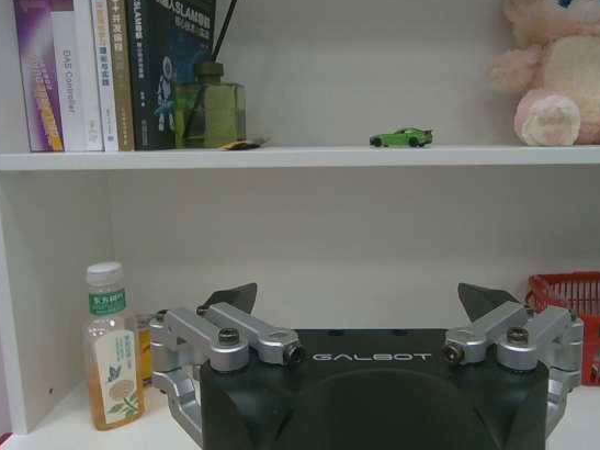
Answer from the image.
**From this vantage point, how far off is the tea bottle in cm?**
52.3cm

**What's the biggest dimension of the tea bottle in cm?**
20.8cm

